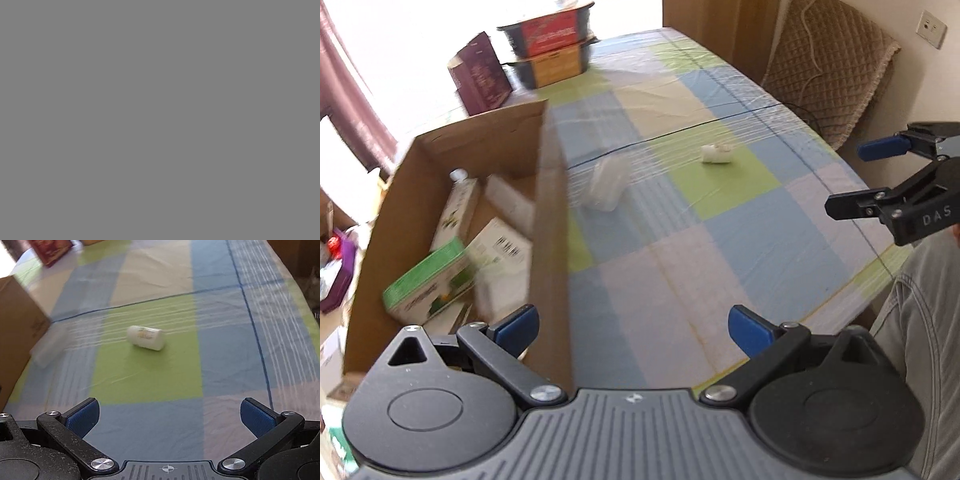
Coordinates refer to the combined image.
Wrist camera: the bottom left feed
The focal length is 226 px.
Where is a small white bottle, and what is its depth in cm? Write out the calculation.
Position in the image: (147, 337)
Edges: (126, 335), (165, 341)
Apparent size = √((165 − 126)² + (341 − 335)²) = 39 px
Actual size ≈ 5.4 cm
Depth = focal length × actual size / apparent size = 226 × 5.4 / 39 = 31.3 cm
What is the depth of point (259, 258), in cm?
36.0
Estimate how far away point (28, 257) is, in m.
0.669
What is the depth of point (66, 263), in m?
0.528
